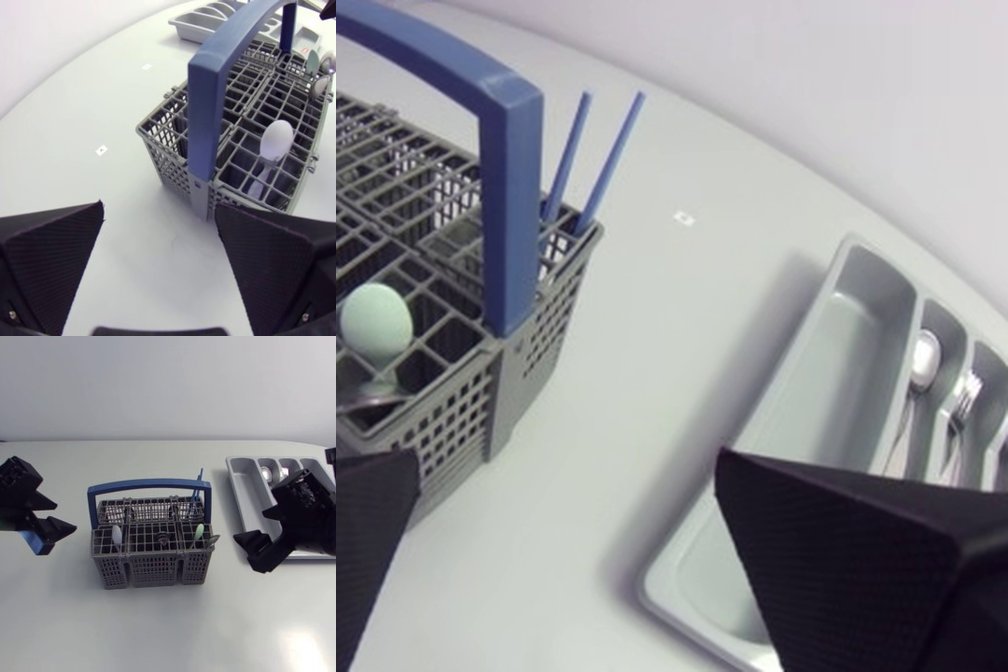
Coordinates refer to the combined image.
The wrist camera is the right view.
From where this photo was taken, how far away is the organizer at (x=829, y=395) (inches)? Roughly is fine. about 15 in
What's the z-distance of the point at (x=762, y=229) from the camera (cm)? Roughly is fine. about 50 cm
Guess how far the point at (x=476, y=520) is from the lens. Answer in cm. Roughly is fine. about 24 cm
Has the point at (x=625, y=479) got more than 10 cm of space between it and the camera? yep
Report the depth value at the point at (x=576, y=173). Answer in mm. about 459 mm
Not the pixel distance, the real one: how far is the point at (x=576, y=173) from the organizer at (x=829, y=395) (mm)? about 300 mm
